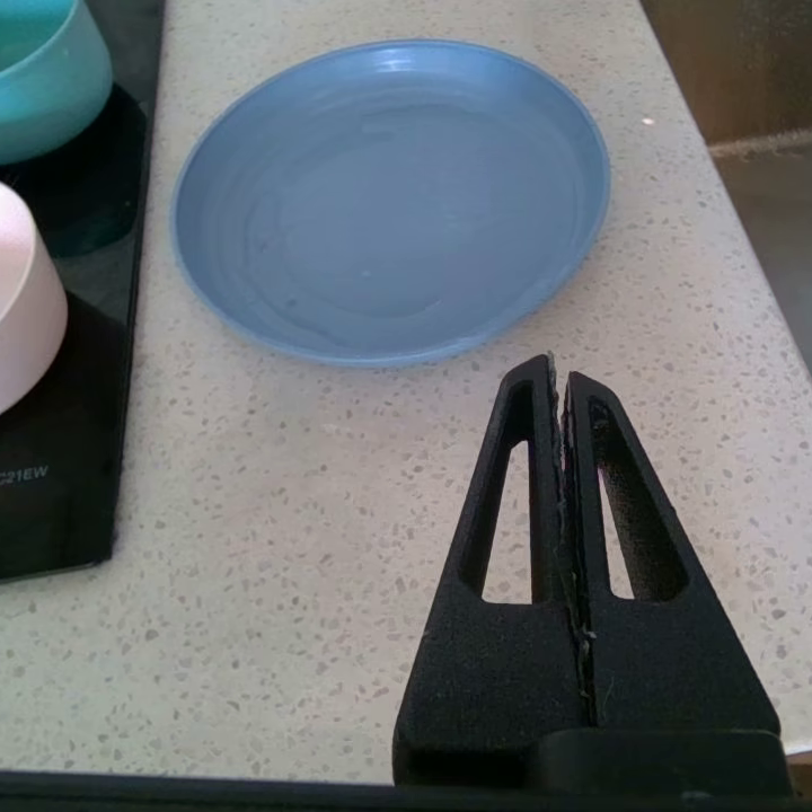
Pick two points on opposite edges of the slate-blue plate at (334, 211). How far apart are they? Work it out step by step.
Physical span ≈ 19.7 cm
Edge pixels: (172, 235), (609, 172)
Span in pixels = √((609 − 172)² + (235 − 172)²) = 442 px
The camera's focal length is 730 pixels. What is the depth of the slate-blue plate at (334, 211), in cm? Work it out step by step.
Distance from the camera = focal length × physical span ÷ span in pixels = 730 × 19.7 ÷ 442 = 32.5 cm
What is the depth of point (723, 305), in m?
0.32
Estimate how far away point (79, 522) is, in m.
0.28
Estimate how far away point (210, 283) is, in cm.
31.5
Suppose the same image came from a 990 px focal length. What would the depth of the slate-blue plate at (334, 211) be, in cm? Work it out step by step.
Distance from the camera = focal length × physical span ÷ span in pixels = 990 × 19.7 ÷ 442 = 44.1 cm
